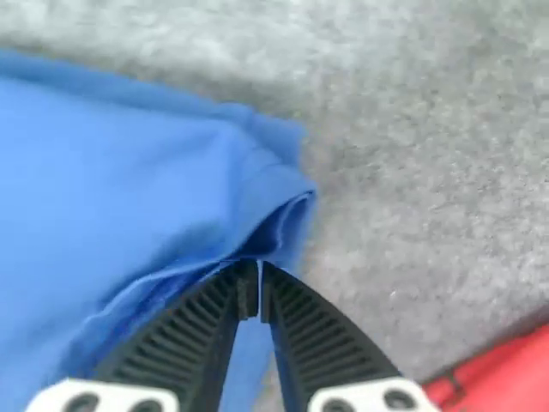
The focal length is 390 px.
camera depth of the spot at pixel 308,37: 138 mm.
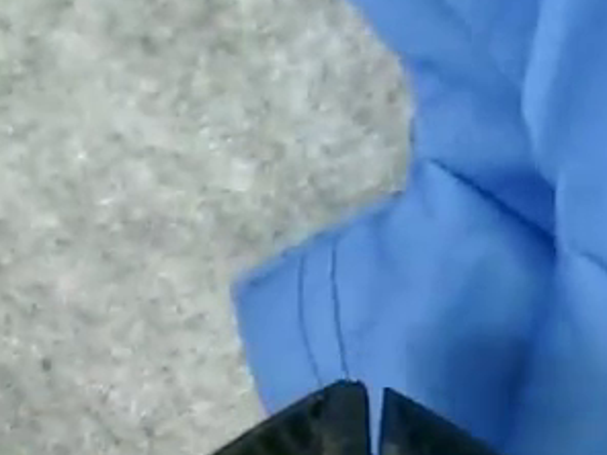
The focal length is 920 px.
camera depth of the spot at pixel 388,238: 132 mm.
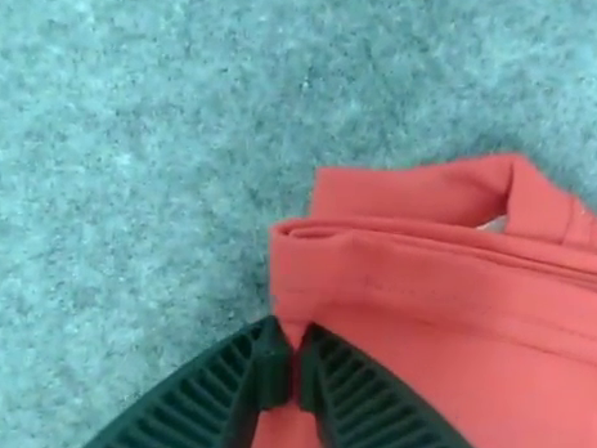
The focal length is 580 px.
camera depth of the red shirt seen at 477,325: 134 mm.
